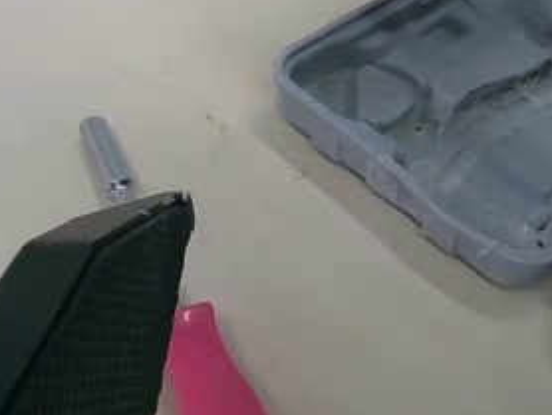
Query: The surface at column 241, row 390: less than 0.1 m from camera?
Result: no
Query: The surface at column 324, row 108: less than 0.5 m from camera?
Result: yes
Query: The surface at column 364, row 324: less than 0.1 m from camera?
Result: no
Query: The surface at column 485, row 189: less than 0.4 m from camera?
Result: yes
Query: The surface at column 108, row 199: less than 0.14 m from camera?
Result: no
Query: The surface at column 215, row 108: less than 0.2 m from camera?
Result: no
